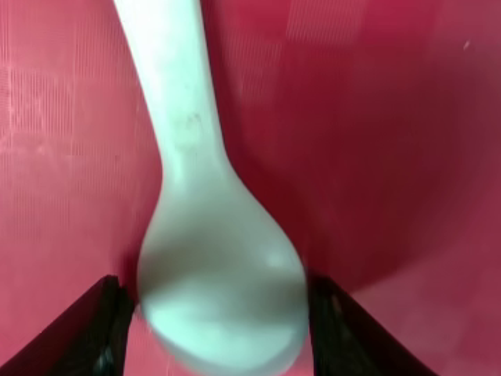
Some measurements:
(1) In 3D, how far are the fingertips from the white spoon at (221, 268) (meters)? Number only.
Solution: 0.009
